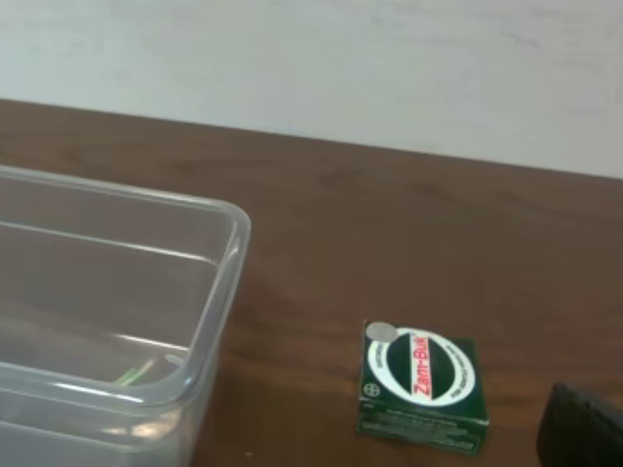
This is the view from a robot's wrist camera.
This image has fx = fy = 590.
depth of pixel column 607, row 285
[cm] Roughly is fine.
Estimated at 46cm.
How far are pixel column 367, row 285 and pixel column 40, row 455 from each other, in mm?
Close to 243mm.
